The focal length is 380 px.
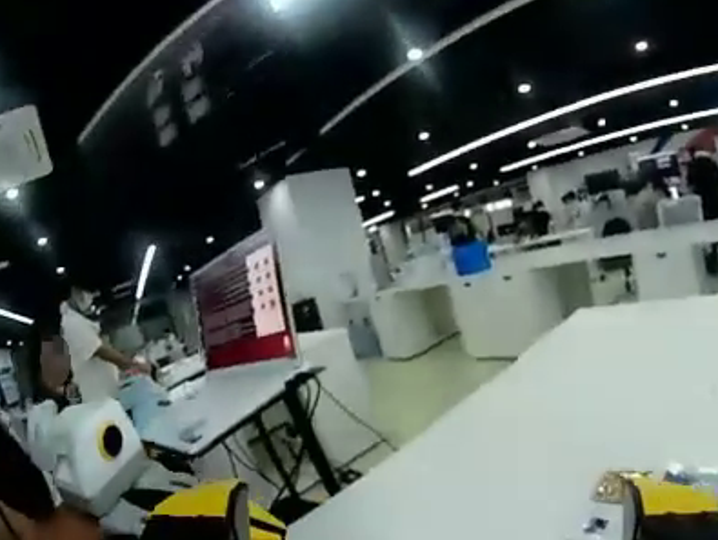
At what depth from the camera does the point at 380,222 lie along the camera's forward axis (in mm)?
5334

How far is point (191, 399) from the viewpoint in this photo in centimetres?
65.6

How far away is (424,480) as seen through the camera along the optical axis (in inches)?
18.87

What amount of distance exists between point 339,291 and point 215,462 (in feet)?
10.797

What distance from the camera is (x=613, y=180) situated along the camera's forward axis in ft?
14.913

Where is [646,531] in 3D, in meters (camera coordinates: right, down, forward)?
(0.067, 0.063, 0.057)

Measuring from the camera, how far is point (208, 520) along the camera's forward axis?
0.082 m

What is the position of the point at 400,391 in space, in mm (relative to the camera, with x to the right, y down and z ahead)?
(324, 982, 2989)

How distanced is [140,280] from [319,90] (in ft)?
11.786

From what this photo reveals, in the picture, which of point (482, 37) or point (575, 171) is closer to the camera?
point (482, 37)

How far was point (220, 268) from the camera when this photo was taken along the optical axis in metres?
0.752

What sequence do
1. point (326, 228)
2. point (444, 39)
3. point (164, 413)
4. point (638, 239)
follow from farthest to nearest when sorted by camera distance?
point (326, 228), point (444, 39), point (638, 239), point (164, 413)

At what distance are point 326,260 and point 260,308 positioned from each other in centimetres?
417.5

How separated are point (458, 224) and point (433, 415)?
2982mm

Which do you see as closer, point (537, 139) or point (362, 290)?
point (362, 290)

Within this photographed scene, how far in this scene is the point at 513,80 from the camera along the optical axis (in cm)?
376.1

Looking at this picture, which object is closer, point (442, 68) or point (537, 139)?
point (442, 68)

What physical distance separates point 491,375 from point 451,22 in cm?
284.5

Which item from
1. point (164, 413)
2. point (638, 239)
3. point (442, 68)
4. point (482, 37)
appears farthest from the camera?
point (442, 68)

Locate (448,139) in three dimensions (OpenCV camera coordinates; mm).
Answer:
(1179, -1868, 5104)

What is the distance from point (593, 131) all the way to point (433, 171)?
2494 millimetres

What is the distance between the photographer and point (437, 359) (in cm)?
356.9

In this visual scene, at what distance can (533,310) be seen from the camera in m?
2.573
